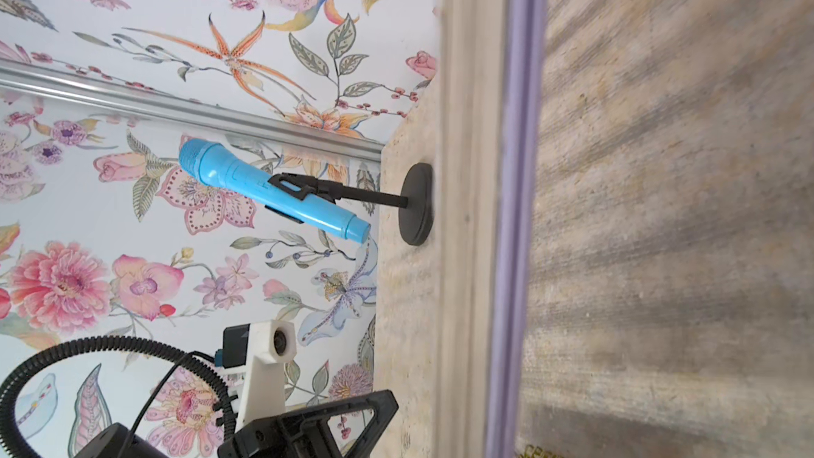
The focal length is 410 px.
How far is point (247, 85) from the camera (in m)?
0.662
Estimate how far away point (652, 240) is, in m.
0.249
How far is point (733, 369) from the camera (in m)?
0.202
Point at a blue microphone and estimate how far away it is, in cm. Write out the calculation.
Position in the image: (210, 164)
Edge pixels: (180, 148), (365, 241)
Apparent span = √((365 - 180)² + (241 - 148)²) = 207 px
True span ≈ 23.3 cm
Depth = focal length × true span / apparent span = 410 × 23.3 / 207 = 46.1 cm
